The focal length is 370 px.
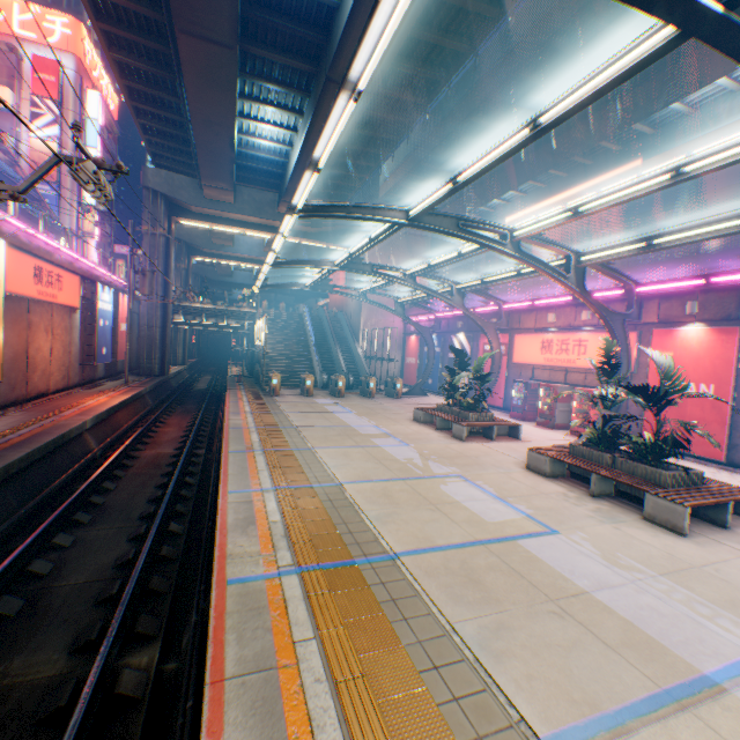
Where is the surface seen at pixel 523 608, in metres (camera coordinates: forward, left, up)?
(4.54, -1.88, -2.93)

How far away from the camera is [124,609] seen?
17.4 feet

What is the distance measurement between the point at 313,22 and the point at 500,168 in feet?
40.7

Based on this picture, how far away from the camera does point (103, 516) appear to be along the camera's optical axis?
28.5ft

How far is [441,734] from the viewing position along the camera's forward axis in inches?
118

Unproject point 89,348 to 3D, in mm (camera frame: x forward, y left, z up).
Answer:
(20594, 15606, 1191)

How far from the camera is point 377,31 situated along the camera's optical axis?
402 centimetres

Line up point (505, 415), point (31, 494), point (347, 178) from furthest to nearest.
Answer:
1. point (347, 178)
2. point (505, 415)
3. point (31, 494)

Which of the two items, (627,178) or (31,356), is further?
(627,178)

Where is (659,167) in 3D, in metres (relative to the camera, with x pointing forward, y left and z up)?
(19.53, -15.29, 10.71)

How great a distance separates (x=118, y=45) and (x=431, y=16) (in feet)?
44.5

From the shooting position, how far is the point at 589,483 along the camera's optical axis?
9477 millimetres

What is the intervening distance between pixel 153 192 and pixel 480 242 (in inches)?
1059

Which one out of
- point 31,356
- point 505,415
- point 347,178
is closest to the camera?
point 31,356

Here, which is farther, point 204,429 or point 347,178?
point 347,178

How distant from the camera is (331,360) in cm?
3162

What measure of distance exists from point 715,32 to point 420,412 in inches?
537

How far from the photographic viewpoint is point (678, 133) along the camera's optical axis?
17859mm

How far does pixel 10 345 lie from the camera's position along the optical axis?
13.2 meters

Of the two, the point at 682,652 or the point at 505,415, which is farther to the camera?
the point at 505,415

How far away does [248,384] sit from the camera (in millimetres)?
27016

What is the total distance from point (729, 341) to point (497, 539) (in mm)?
11483

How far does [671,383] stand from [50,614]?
12288mm
